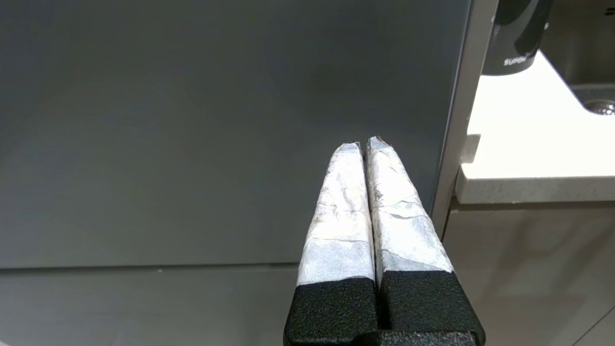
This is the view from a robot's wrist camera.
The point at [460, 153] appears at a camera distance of 0.365 m.
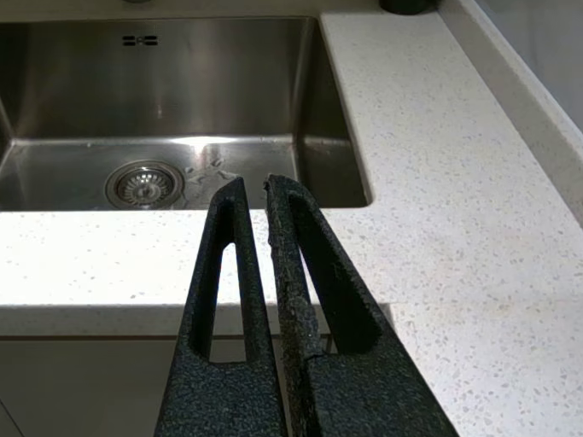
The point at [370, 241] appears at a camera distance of 0.453 m.
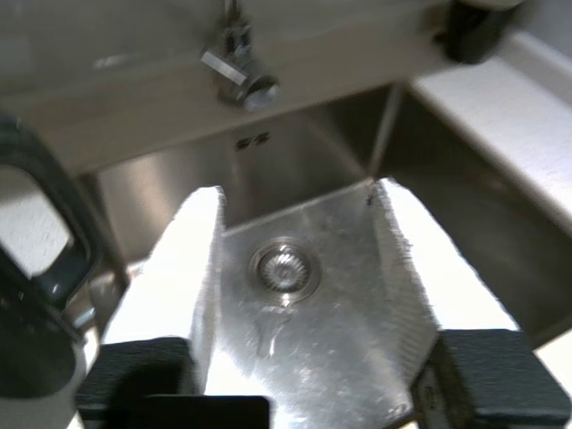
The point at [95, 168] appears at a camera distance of 0.485 m.
